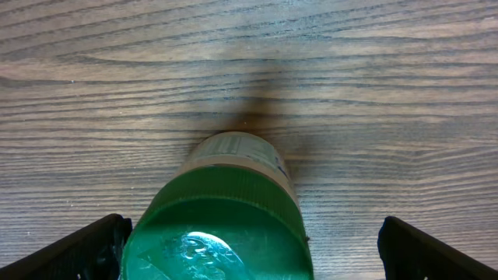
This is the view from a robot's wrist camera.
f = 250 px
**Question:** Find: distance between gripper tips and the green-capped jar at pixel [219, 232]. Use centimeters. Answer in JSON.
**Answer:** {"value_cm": 2.4}

